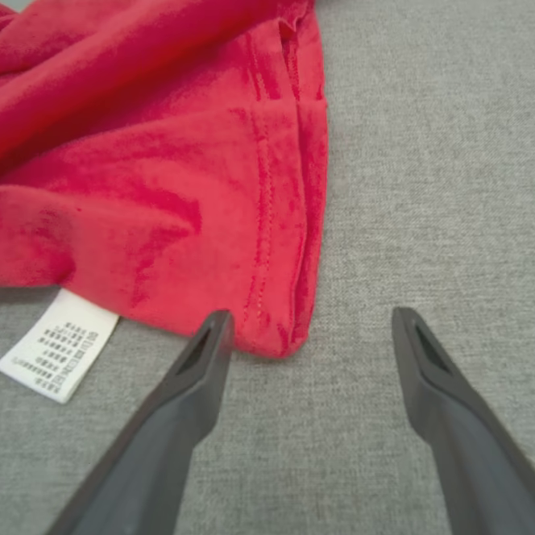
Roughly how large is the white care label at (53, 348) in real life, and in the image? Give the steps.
Physical span ~ 3.1 cm
Edges: (28, 388), (86, 299)
Apparent span = sqrt((86 - 28)**2 + (388 - 299)**2) = 106 px
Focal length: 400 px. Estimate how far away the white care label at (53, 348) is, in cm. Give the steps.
Depth = focal length * physical span / apparent span = 400 * 3.1 / 106 = 11.7 cm
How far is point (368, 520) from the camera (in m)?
0.10
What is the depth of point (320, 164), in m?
0.14
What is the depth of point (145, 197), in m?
0.14
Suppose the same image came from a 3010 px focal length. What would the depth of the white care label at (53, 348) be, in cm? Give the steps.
Depth = focal length * physical span / apparent span = 3010 * 3.1 / 106 = 88.0 cm
